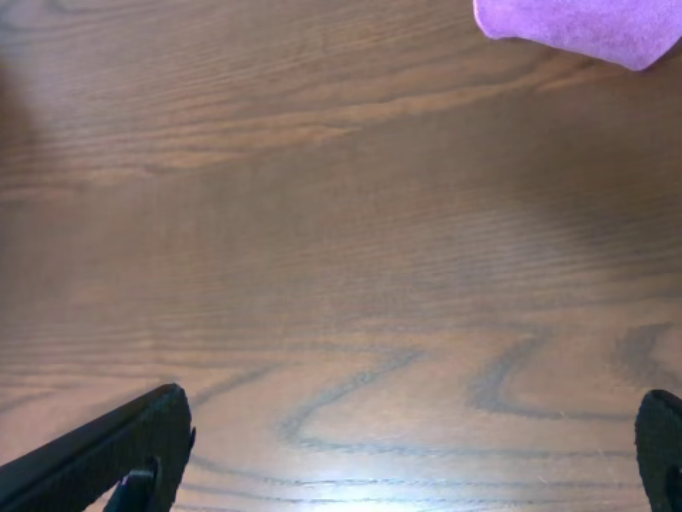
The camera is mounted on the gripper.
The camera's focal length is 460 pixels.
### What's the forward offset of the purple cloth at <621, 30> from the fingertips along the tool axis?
0.252m

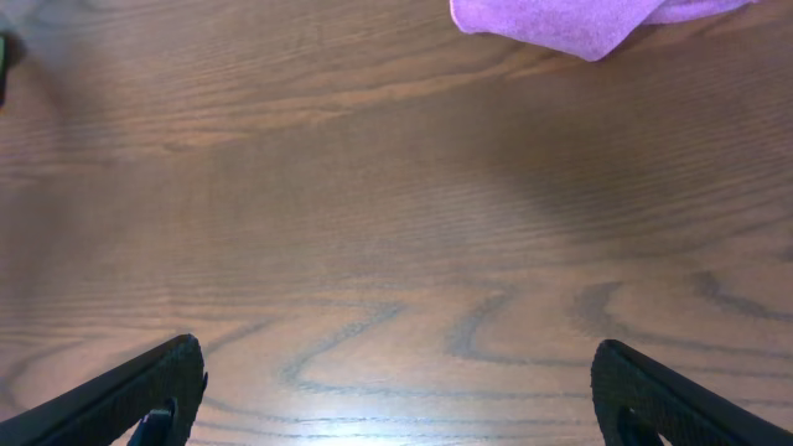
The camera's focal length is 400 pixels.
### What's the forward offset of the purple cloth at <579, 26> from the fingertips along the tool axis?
0.251m

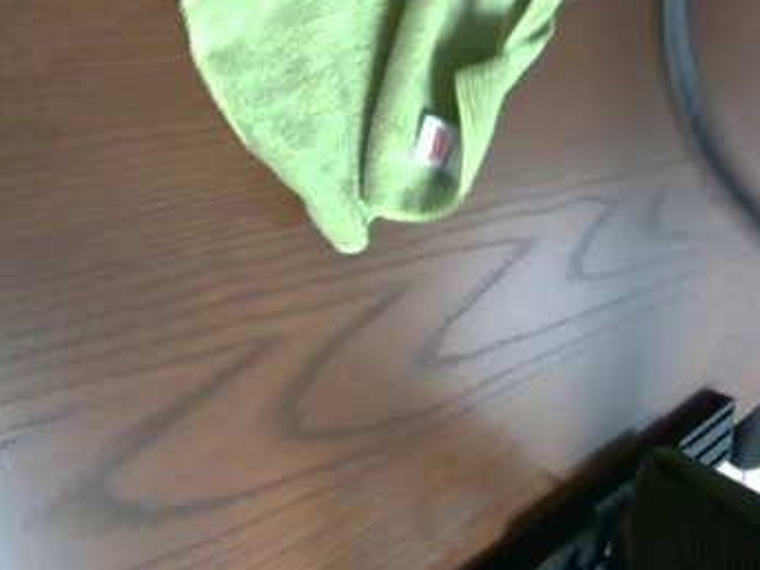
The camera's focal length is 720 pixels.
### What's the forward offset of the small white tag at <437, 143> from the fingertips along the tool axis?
0.232m

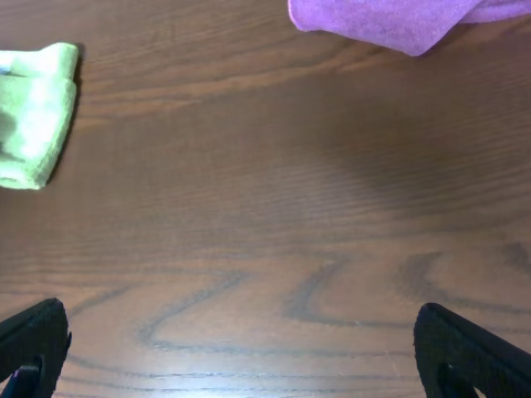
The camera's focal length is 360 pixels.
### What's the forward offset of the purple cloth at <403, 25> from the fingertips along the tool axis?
0.252m

